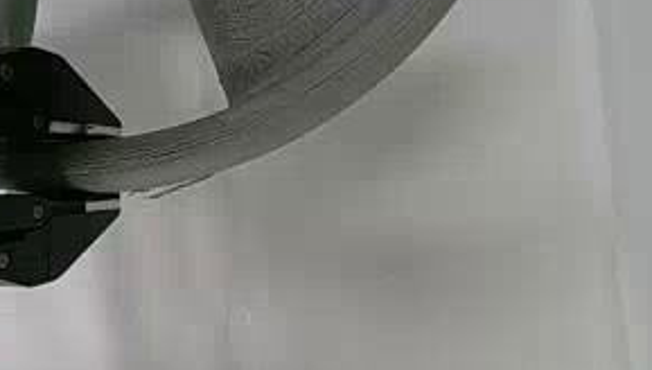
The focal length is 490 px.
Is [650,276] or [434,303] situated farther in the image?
[650,276]

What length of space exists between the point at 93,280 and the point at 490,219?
0.249m

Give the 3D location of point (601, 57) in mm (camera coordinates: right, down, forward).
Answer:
(201, -93, 355)

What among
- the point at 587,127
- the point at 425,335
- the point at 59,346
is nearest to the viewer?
the point at 59,346

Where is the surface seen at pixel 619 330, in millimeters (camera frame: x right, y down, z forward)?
(215, 107, 363)

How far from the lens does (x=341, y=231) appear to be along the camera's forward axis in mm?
302

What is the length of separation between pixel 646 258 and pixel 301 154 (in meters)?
0.275

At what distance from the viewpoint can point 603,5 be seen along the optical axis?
1.165ft

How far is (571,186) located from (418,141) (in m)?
0.123

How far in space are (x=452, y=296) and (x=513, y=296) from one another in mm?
47

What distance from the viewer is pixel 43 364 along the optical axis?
0.848 ft

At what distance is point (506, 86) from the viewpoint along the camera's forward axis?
333 millimetres

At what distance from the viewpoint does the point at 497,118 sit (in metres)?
0.331

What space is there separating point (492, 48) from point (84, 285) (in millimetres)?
293

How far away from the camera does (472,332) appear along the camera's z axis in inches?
12.95

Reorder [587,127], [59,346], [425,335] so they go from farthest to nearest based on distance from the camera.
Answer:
[587,127], [425,335], [59,346]

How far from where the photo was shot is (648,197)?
1.209 ft

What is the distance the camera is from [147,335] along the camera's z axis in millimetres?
272

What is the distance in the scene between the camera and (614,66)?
35.8cm

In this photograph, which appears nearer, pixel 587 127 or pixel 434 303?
pixel 434 303

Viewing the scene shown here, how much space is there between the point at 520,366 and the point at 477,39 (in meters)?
0.225

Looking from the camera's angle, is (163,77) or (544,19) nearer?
(163,77)

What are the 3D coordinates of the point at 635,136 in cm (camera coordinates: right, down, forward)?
(23.0, -3.6, 36.4)
